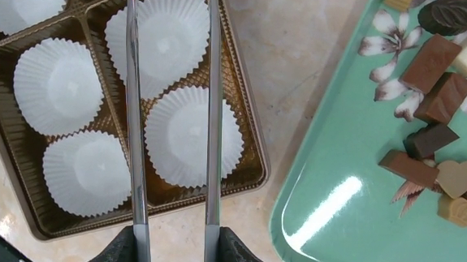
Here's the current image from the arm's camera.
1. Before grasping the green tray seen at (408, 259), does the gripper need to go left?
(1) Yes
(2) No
(2)
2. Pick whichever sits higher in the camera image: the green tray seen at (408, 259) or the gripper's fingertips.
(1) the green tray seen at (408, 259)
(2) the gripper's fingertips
(2)
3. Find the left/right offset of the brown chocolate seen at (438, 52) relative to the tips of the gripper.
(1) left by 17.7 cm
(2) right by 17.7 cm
(2)
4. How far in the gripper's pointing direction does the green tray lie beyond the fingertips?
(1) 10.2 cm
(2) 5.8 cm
(2)
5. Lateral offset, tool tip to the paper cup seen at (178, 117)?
Left by 0.5 cm
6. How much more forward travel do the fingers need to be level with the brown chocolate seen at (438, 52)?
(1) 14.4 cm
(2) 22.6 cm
(1)
